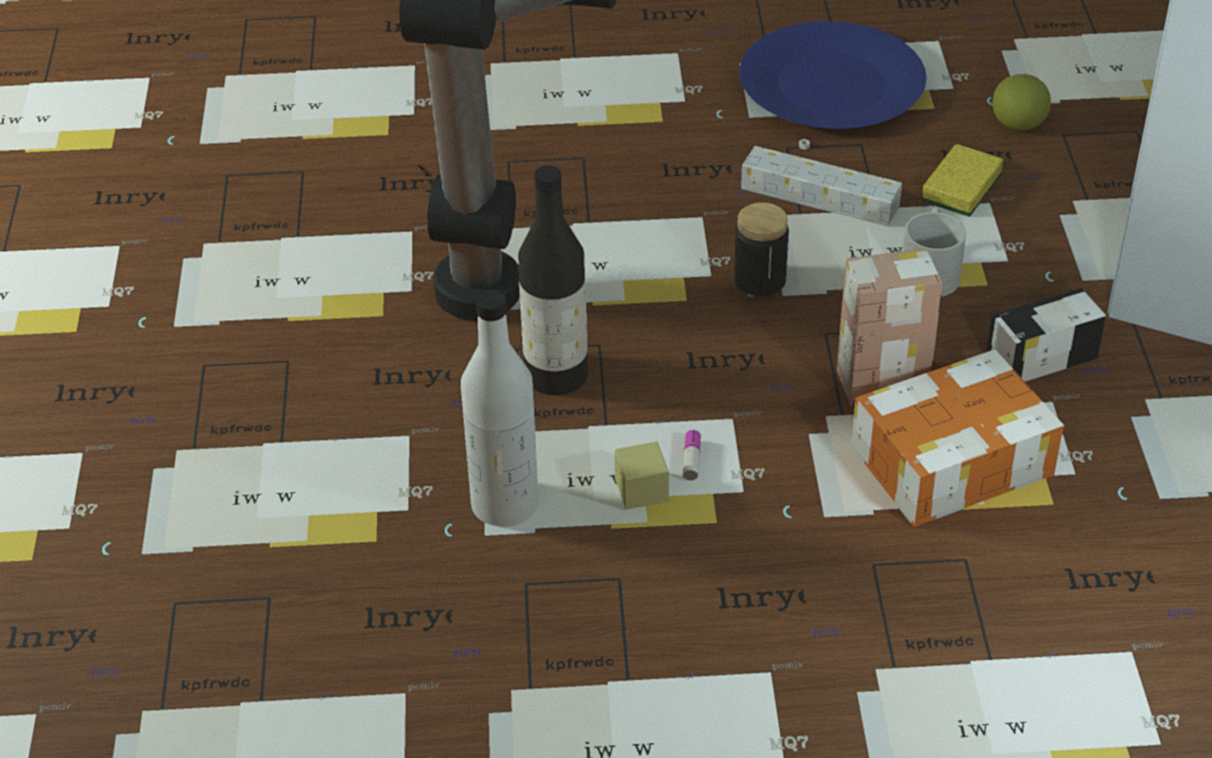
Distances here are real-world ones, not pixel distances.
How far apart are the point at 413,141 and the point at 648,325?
0.497 m

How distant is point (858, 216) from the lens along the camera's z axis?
8.773 ft

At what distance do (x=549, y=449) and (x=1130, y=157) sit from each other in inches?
37.05

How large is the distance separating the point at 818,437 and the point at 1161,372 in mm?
429

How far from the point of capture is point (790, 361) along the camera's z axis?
2.480m

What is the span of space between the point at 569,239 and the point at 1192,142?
0.712 m

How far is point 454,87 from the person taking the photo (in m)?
2.305

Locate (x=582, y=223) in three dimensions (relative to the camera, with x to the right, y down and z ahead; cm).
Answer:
(-3.0, -20.3, 268.0)

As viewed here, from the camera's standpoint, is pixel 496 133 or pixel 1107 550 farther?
pixel 496 133

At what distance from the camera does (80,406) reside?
244.2cm

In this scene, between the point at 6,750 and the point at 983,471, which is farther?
the point at 983,471

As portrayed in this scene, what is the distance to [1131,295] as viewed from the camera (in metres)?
2.495

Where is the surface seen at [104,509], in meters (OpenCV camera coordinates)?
(-0.565, 0.147, 2.318)

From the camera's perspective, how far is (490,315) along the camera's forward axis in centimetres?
210.6

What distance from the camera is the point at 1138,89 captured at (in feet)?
9.445

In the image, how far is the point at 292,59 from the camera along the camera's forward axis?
9.729 feet
